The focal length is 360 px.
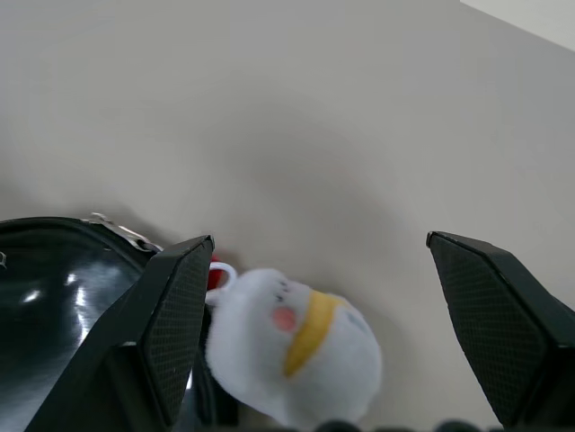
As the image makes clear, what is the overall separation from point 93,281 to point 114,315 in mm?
108

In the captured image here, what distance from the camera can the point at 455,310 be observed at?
90mm

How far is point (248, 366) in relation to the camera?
0.406ft

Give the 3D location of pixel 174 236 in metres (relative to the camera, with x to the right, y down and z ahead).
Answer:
(-0.054, 0.010, 0.176)

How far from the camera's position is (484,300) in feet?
0.251

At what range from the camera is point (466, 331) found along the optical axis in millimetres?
84

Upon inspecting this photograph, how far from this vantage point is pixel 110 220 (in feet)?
0.588

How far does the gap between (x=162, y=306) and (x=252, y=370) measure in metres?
0.069

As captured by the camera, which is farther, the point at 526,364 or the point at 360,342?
the point at 360,342

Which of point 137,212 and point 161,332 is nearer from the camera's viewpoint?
point 161,332

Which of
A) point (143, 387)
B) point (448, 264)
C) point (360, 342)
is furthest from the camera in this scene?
point (360, 342)

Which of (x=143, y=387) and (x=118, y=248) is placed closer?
(x=143, y=387)

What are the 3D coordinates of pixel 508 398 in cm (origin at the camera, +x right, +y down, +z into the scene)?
(4.4, 3.6, 6.8)

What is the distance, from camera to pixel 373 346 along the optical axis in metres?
0.136

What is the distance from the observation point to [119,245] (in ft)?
0.508

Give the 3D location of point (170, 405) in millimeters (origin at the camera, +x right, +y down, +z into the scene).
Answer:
(-22, 37, 69)

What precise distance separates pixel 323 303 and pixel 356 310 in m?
0.015

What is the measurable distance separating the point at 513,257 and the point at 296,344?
0.253 ft

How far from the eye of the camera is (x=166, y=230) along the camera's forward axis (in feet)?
0.581

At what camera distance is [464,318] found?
85 millimetres

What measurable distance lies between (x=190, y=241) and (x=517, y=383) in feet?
0.271

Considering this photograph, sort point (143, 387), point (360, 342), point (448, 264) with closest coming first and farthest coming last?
point (143, 387) < point (448, 264) < point (360, 342)
